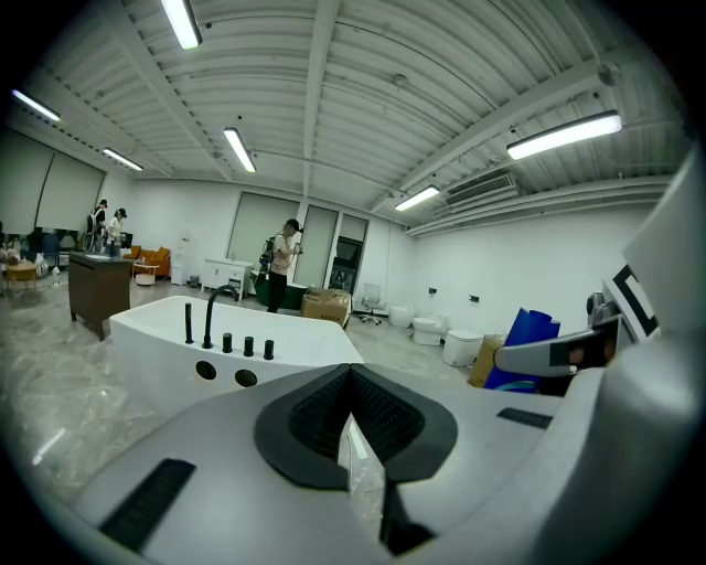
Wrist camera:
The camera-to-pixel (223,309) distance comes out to 3.9 ft.
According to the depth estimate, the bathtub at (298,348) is 2.9 ft from the camera.
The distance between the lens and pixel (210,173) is 9.9 ft.
